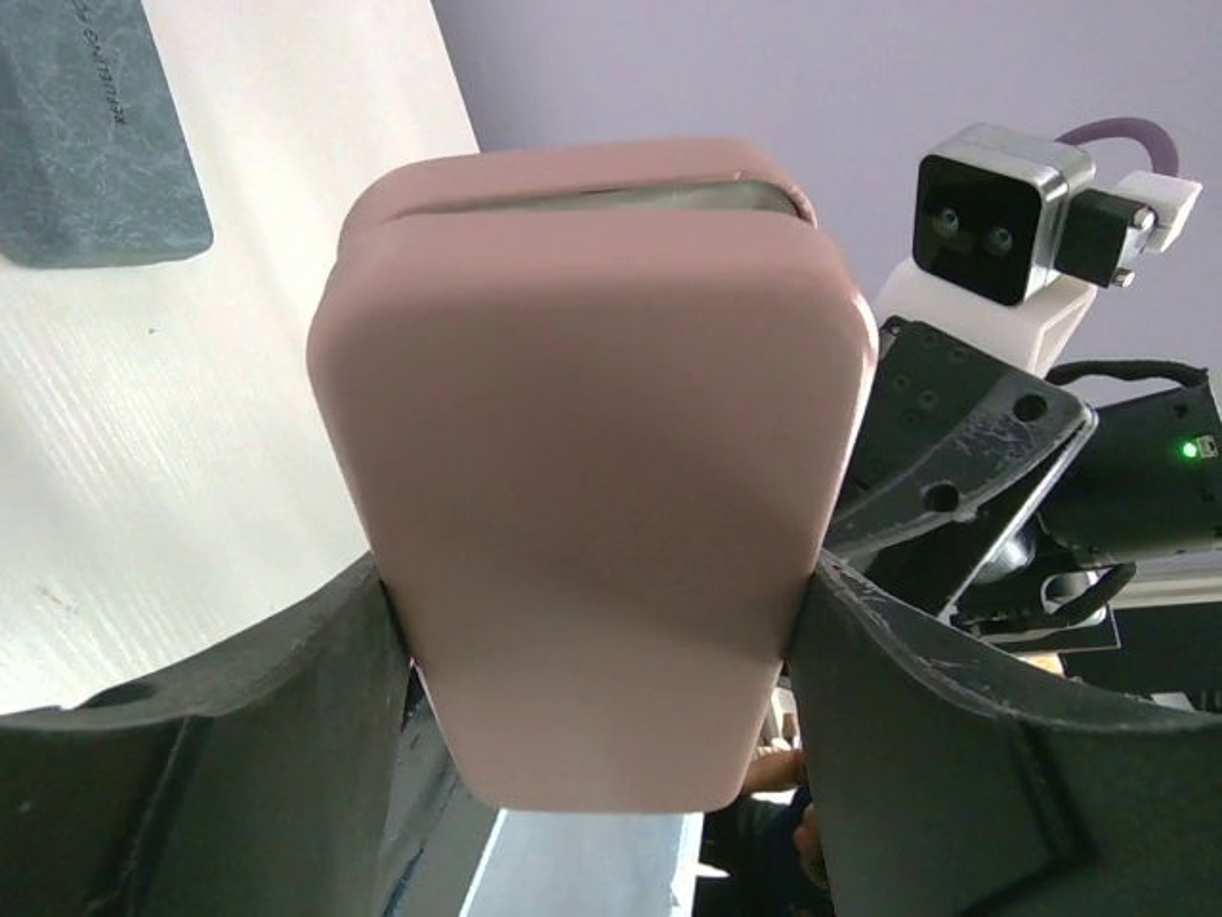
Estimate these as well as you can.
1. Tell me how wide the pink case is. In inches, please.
Something like 2.7 inches.
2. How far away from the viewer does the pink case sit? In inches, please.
Depth: 3.7 inches.
